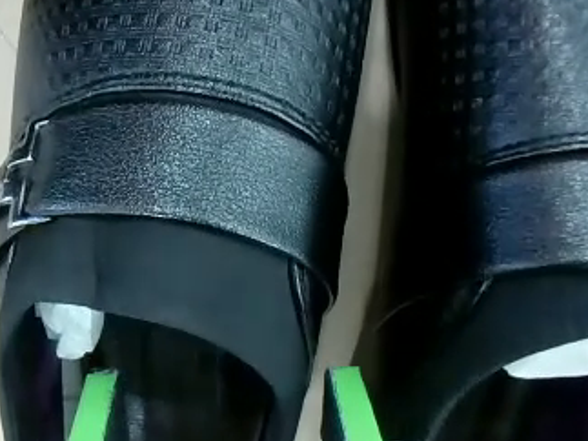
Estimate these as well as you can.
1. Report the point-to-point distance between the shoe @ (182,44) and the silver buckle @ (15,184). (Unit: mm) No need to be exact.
42 mm
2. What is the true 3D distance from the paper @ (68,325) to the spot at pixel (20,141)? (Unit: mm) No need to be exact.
41 mm
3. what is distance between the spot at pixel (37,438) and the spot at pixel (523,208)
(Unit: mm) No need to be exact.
115 mm
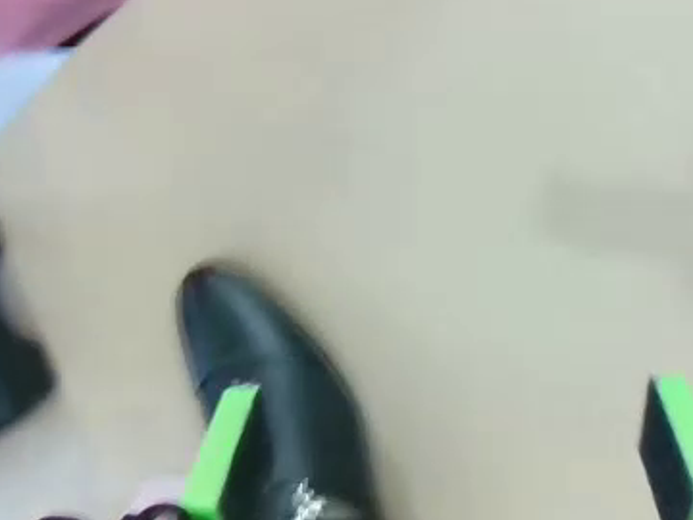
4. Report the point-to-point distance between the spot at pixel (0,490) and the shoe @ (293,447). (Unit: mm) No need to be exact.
387 mm
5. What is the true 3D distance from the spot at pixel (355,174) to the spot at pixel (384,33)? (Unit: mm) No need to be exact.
83 mm
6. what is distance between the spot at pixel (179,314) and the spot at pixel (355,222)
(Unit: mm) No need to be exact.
133 mm
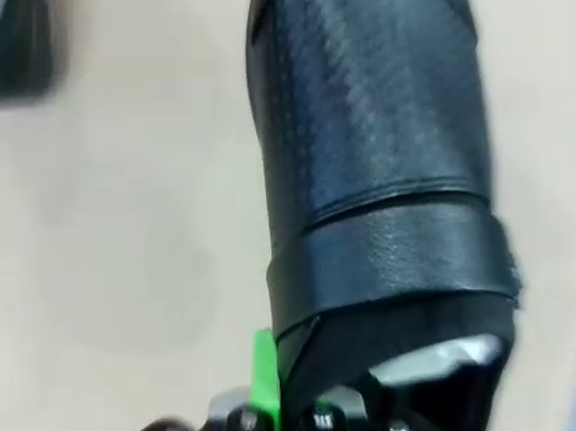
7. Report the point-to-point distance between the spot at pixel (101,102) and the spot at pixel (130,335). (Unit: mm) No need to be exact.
163 mm
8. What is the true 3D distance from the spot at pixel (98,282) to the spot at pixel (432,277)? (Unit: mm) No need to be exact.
283 mm
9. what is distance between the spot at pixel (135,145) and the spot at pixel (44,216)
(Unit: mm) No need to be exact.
85 mm
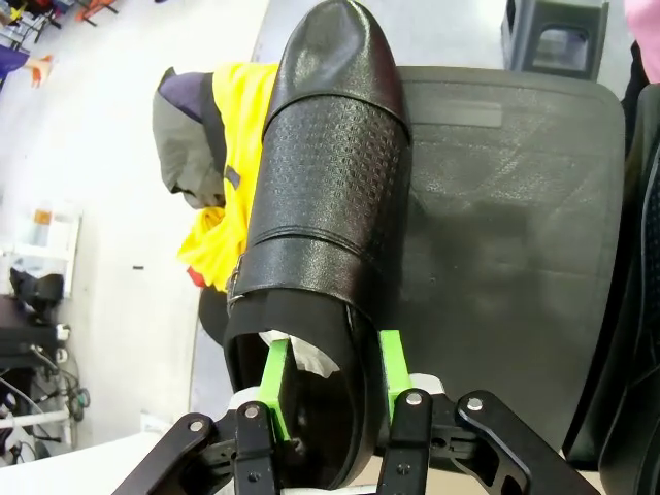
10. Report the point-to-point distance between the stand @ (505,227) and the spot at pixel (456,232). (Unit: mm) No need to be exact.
28 mm
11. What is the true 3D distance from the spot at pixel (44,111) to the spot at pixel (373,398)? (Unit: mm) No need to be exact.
3602 mm
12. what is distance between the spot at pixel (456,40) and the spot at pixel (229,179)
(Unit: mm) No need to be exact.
1086 mm
